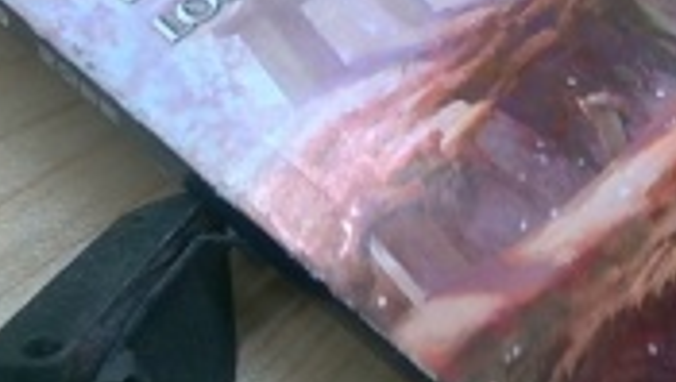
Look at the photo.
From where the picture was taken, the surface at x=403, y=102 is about 9.1 centimetres away.
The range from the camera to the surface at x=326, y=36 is 9.3 centimetres.
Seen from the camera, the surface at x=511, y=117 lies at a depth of 9.3 centimetres.
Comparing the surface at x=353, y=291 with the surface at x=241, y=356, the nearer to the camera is the surface at x=353, y=291.
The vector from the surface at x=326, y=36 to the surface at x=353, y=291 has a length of 2.9 centimetres.
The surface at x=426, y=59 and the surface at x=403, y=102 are 0.7 centimetres apart.
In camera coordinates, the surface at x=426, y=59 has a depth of 9.4 centimetres.
